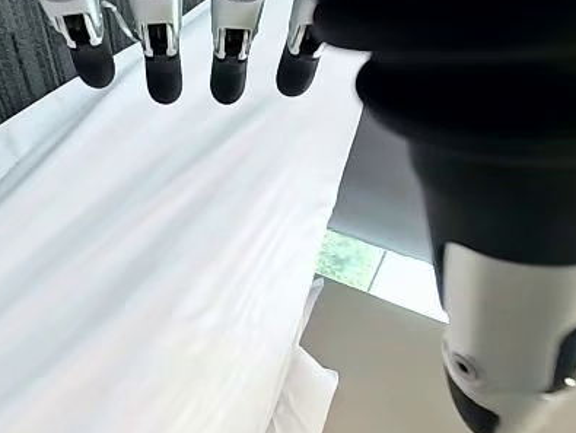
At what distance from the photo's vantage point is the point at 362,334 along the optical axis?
1743 mm

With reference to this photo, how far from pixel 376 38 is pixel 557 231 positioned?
0.108ft

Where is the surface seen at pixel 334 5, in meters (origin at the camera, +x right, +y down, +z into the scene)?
(0.006, -0.029, 0.063)

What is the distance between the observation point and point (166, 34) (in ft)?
0.47

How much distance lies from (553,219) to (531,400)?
37 millimetres

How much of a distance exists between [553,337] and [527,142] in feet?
0.11

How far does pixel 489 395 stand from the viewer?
8.4cm

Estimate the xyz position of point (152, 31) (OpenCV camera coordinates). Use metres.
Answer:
(-0.044, -0.060, 0.141)

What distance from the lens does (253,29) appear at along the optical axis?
0.492ft

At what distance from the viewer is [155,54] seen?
0.490ft

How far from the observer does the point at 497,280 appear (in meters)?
0.07

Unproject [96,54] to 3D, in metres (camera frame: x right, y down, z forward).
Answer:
(-0.063, -0.054, 0.143)

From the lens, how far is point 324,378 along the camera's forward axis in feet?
5.20

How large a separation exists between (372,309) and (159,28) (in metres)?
1.76

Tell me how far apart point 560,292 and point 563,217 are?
13mm

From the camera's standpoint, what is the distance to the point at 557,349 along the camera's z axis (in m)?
0.07

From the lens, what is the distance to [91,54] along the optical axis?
14.2 cm
